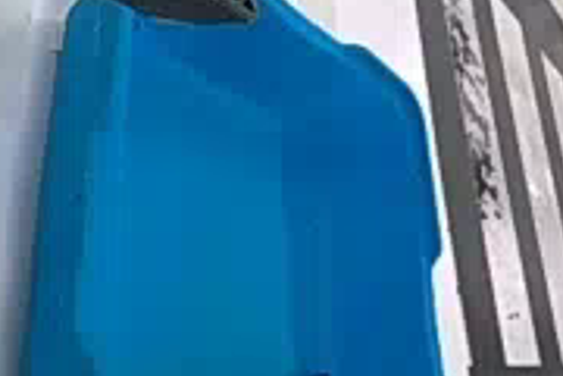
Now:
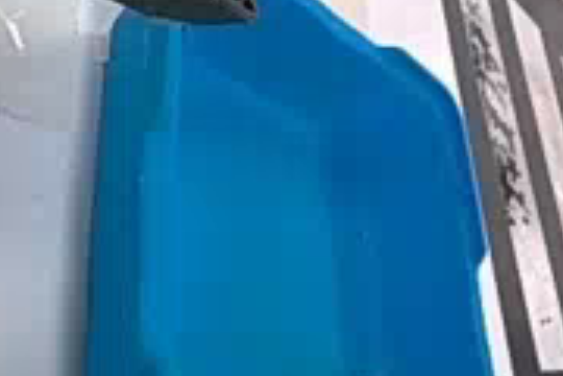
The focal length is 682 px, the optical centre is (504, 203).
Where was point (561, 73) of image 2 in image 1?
[540, 69]
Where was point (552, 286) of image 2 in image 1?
[521, 281]
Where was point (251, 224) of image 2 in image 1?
[204, 215]
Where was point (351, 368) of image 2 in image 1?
[301, 363]
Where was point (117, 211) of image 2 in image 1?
[62, 201]
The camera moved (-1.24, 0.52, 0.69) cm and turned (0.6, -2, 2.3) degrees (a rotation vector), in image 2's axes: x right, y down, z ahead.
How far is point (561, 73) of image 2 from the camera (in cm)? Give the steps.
Same point in image 1: (540, 69)
Lens distortion: small
Corrected for the turn = (540, 69) rotated by (-0.6, 2, -2.3) degrees = (559, 74)
Disparity in x = 559 - 561 = -2 px, too small to triangulate
Depth by eye ~ 459.3 cm
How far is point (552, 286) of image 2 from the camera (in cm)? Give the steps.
Same point in image 1: (521, 281)
Lens distortion: small
Corrected for the turn = (521, 281) rotated by (-0.6, 2, -2.3) degrees = (548, 287)
Disparity in x = 548 - 552 = -4 px, too small to triangulate
Depth by eye ~ 307.5 cm
